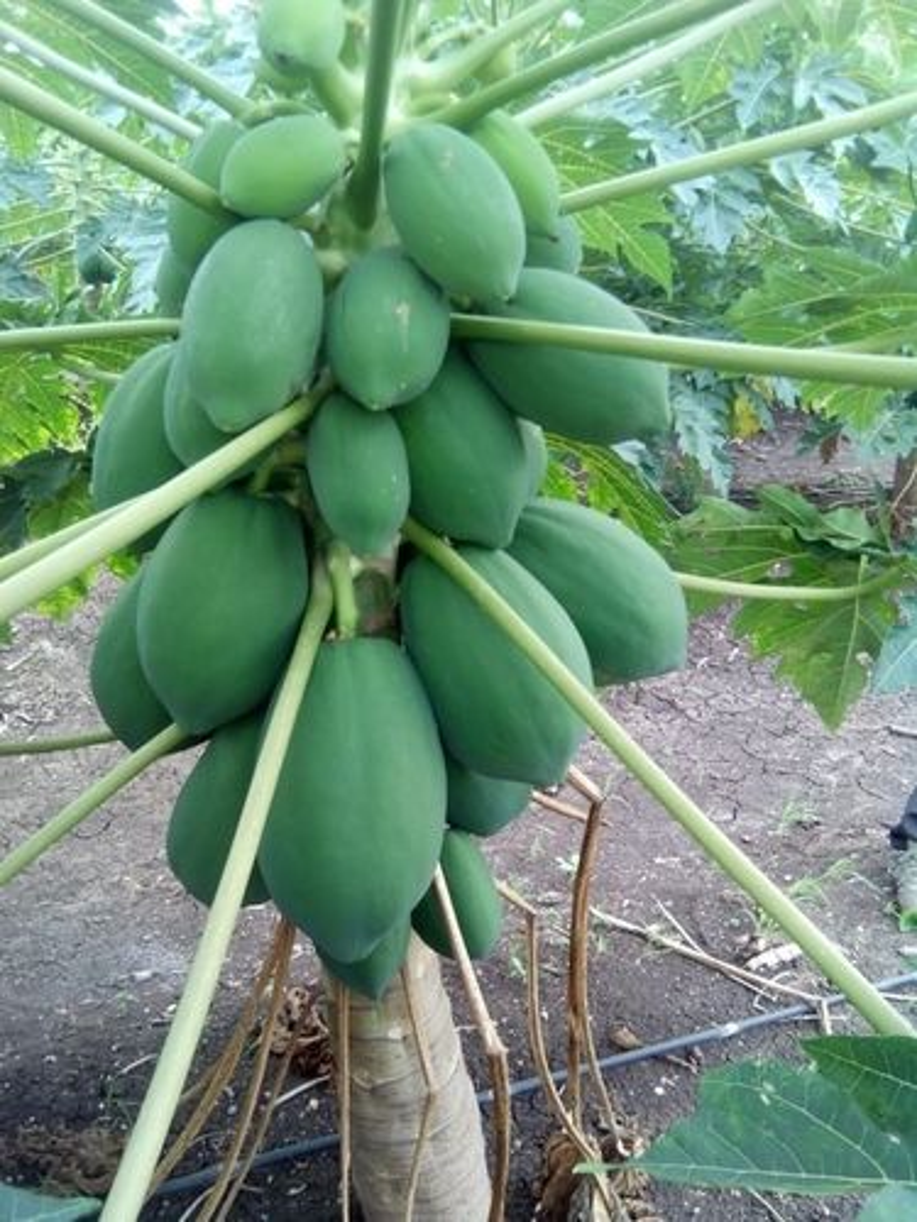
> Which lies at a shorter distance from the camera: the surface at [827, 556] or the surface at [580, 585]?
Looking at the surface at [827, 556] and the surface at [580, 585], what sits nearer the lens is the surface at [580, 585].
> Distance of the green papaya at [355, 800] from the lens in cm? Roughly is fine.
By my estimate, the green papaya at [355, 800] is 142 cm from the camera.
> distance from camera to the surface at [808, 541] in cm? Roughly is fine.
The scene depth at the surface at [808, 541] is 204 cm.
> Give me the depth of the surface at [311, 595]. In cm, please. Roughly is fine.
In camera coordinates, the surface at [311, 595] has a depth of 152 cm.
